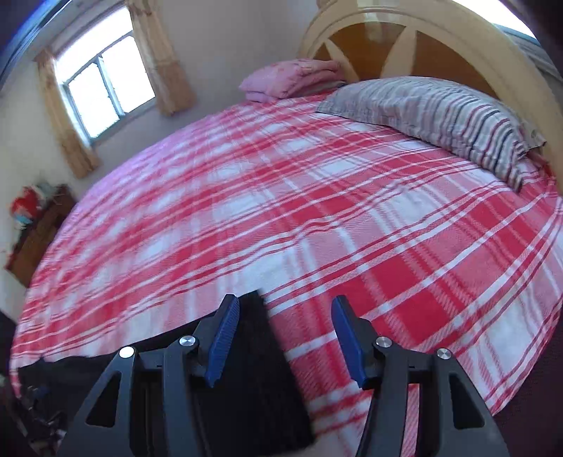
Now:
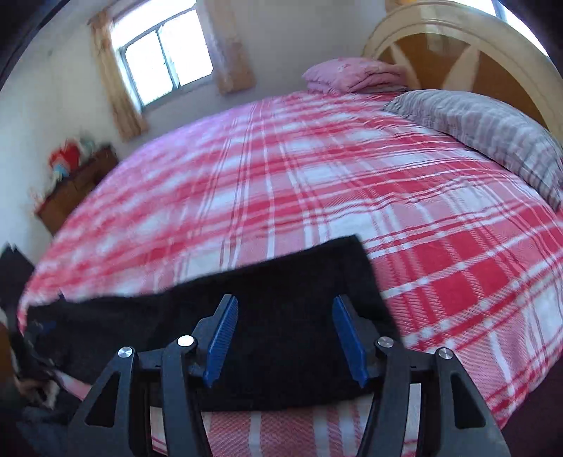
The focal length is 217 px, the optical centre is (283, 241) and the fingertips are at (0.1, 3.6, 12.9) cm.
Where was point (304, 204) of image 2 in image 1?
[222, 247]
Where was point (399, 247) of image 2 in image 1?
[312, 293]
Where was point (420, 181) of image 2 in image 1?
[348, 195]
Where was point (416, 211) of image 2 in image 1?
[336, 240]
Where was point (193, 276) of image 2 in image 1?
[131, 339]
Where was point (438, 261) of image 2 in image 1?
[355, 305]
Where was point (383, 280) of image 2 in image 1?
[288, 338]
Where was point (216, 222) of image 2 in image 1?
[148, 276]
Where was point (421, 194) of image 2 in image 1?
[346, 214]
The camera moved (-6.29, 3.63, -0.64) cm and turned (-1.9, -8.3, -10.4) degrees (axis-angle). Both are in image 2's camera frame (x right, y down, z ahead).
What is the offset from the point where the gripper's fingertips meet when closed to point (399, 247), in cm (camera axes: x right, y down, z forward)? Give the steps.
Same point in image 1: (312, 293)
Lens distortion: too large to triangulate
Estimated depth ≈ 16.9 cm
Right of the camera ≈ 10.2 cm
Down from the camera ≈ 0.5 cm
Offset = (right, down, depth) - fingertips = (10.2, 0.5, 16.9) - (0.1, 3.6, 12.9) = (10.1, -3.1, 4.0) cm
If I closed now, would that point be between the fingertips? no
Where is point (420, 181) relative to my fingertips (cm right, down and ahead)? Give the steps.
Same point in image 1: (348, 195)
Lens distortion: too large to triangulate
Estimated depth ≈ 24.6 cm
Right of the camera ≈ 18.9 cm
Down from the camera ≈ -8.4 cm
Offset = (right, down, depth) - fingertips = (18.9, -8.4, 24.6) - (0.1, 3.6, 12.9) = (18.8, -12.0, 11.7) cm
If I closed now, would that point be between the fingertips? no
